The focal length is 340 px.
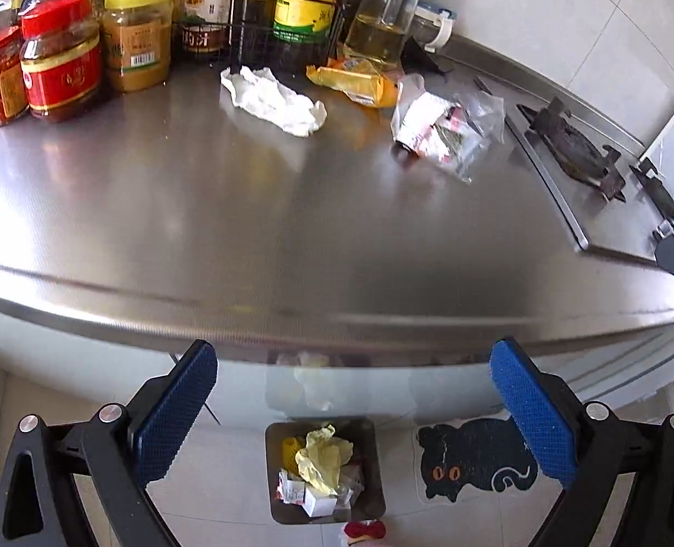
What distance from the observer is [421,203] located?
0.263m

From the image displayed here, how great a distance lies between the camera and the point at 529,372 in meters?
0.081

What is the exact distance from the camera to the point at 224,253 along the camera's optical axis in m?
0.193

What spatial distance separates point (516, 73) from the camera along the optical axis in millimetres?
562

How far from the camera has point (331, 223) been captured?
8.95 inches

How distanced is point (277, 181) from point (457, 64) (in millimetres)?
538

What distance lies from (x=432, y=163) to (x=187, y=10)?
31.1 centimetres

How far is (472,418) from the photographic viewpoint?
999mm

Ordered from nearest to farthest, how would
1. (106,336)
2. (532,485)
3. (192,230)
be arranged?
(106,336) < (192,230) < (532,485)

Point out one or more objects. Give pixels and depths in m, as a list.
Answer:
- trash bin (326, 469): 0.534 m
- crumpled white tissue (276, 100): 0.264 m
- orange snack packet (353, 83): 0.300 m

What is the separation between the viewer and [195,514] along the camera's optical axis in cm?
66.8

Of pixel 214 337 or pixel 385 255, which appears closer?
pixel 214 337

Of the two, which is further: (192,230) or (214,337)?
(192,230)

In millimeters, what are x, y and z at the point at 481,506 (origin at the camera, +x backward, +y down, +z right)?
(-829, 769, 447)

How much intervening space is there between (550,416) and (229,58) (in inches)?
16.31

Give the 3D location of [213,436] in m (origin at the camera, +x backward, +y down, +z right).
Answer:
(-0.802, 0.447, -0.337)

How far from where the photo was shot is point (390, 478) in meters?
0.847

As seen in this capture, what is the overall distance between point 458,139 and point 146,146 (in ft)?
0.861
